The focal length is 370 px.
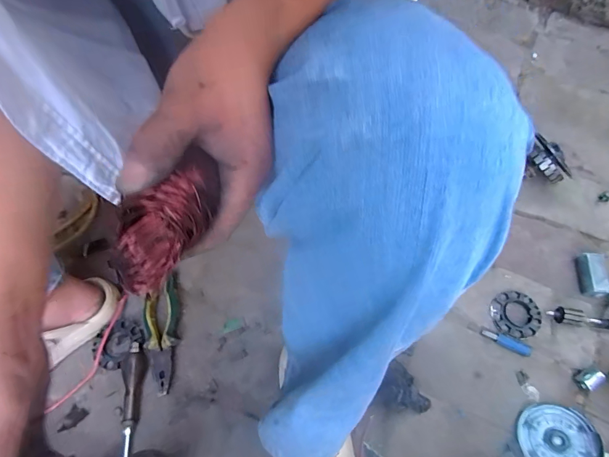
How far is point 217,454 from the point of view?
512mm

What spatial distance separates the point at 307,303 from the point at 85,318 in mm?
461

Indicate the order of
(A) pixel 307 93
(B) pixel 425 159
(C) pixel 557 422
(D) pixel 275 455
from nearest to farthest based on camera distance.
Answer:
(B) pixel 425 159 < (A) pixel 307 93 < (D) pixel 275 455 < (C) pixel 557 422

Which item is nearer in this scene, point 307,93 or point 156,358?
point 307,93

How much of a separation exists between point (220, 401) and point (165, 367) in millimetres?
98

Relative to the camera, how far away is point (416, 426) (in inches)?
20.25

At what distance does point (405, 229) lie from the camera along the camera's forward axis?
15.9cm

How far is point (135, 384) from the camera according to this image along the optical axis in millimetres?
554

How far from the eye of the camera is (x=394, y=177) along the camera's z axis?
0.152 meters

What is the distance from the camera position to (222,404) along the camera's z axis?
1.783 feet

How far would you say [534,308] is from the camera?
57.4 centimetres

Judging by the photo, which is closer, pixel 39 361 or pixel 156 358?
pixel 39 361

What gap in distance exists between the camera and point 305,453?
1.129ft

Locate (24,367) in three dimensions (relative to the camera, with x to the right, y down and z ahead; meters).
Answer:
(-0.198, 0.099, 0.266)

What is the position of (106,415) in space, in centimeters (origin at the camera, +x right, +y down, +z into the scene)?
(-28.9, 27.4, 54.3)

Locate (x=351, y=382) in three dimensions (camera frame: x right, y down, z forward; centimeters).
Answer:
(3.1, 10.1, 23.9)

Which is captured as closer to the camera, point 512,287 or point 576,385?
point 576,385

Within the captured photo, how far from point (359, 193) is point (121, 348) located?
0.566 metres

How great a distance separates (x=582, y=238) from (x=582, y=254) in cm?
4.0

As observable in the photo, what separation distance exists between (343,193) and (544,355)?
0.554m

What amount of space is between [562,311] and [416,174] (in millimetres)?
555

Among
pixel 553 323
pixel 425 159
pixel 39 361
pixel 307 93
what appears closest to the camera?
pixel 425 159

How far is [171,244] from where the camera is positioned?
183mm
